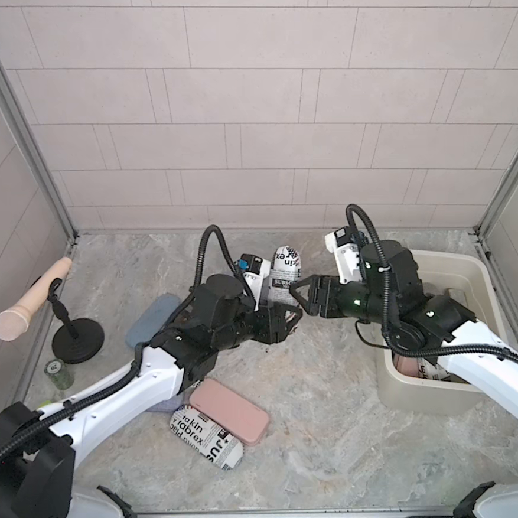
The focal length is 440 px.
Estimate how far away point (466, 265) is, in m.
0.924
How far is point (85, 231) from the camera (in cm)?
123.9
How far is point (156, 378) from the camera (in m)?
0.543
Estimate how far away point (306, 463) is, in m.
0.831
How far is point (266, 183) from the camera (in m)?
1.141
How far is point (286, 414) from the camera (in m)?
0.891
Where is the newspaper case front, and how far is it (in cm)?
(223, 450), 81.3 cm
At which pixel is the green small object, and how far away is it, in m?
(60, 373), 0.873 m
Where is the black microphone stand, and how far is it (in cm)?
(74, 342), 96.5 cm
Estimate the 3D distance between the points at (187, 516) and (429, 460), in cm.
46.3
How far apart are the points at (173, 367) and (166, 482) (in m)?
0.364
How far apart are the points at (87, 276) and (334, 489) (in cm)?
76.4
